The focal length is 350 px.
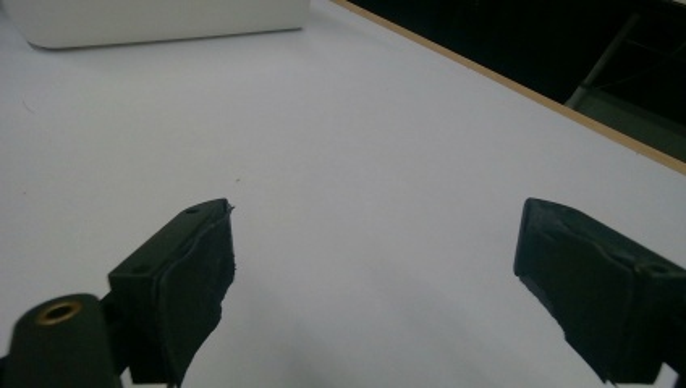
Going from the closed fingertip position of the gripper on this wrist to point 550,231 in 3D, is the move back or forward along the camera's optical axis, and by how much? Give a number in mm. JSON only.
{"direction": "back", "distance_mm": 30}

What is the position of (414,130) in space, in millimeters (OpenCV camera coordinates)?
(60, -53, 293)

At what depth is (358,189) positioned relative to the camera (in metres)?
0.22

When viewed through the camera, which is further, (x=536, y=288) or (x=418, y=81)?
(x=418, y=81)

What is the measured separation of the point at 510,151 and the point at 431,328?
19.8 cm

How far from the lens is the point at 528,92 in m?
0.47

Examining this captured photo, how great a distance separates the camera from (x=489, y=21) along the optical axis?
4.828 feet

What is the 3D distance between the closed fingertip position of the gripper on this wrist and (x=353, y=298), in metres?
0.07

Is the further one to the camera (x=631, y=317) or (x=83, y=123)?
(x=83, y=123)

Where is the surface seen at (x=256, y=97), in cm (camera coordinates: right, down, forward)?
(-6.8, -7.7, 28.1)

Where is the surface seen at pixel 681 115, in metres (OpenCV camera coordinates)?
(1.353, -0.311, 1.394)

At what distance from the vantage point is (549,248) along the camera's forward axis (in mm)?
83

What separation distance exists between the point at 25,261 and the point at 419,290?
0.17 meters

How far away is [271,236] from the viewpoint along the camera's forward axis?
0.593ft

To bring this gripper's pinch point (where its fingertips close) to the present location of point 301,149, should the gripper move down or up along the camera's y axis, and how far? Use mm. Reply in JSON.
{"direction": "up", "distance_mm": 37}

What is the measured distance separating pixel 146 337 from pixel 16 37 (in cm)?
34.0

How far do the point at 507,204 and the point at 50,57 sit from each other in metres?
0.35

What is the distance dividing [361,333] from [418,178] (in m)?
0.12

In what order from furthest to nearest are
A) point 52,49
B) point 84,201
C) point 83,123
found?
point 52,49 → point 83,123 → point 84,201

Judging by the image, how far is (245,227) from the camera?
18.2 cm

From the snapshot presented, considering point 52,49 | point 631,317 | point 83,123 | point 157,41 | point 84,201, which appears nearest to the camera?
point 631,317

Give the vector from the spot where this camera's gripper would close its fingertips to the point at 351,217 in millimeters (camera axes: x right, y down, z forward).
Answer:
(-3, 7, 90)

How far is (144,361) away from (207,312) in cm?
1.6

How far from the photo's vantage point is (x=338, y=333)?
0.15m

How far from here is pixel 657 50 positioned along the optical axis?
1.30 m

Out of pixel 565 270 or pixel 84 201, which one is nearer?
pixel 565 270

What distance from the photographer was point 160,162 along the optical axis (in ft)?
0.67
